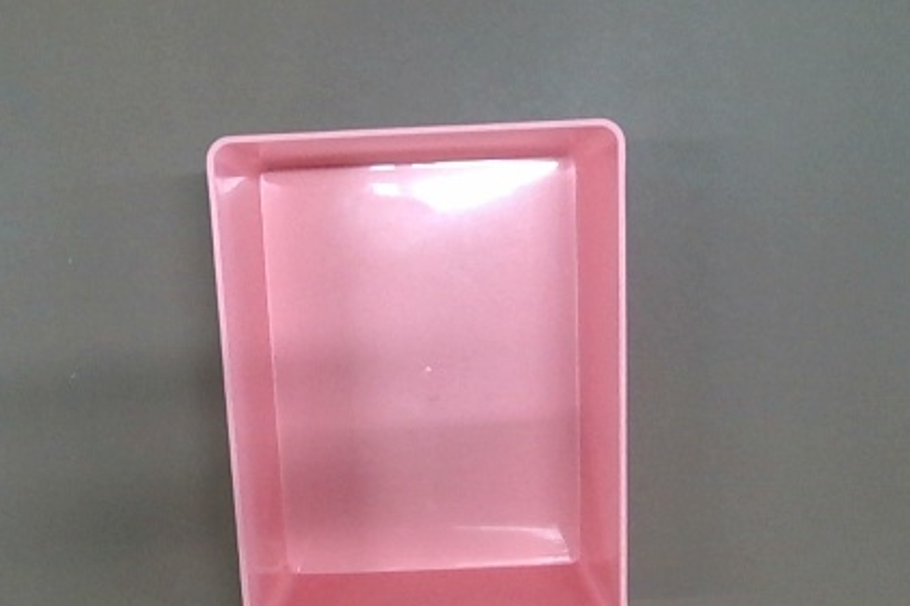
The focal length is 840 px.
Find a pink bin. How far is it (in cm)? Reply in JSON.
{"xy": [419, 281], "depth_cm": 59.1}
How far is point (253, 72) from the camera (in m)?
0.564
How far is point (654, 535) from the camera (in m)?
0.620
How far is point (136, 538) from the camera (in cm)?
62.5
